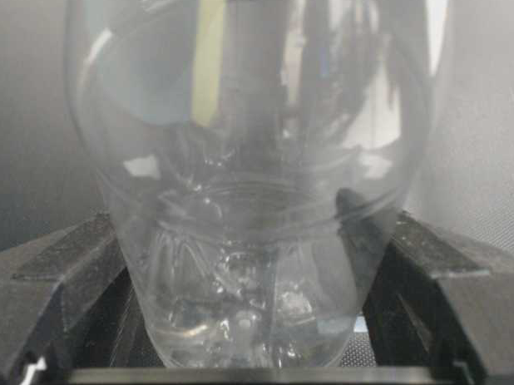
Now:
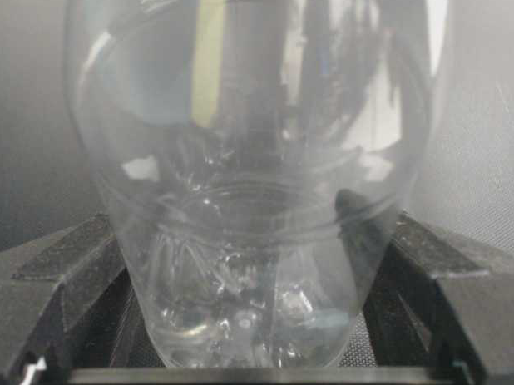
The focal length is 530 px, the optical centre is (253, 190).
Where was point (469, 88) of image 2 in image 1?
[482, 92]
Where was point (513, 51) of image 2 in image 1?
out of view
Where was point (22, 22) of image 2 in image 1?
[33, 23]
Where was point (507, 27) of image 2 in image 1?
out of view
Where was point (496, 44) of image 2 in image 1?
[510, 47]
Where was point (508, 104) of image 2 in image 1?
out of view
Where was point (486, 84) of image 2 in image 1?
[499, 88]
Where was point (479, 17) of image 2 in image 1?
[492, 19]
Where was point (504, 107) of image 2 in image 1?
out of view
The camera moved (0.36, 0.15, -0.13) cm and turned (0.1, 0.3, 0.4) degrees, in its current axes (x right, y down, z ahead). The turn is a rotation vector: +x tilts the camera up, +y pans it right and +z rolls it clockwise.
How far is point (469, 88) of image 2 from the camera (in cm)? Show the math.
In image 1: (482, 92)
Lens distortion: small
Corrected for the turn = (482, 92) rotated by (-0.1, -0.3, -0.4) degrees = (478, 92)
Disparity in x = 478 − 469 = 9 px, too small to triangulate
Depth ≈ 21.8 cm
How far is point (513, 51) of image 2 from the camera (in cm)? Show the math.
In image 1: out of view, so can't triangulate
Depth ≈ 22.8 cm
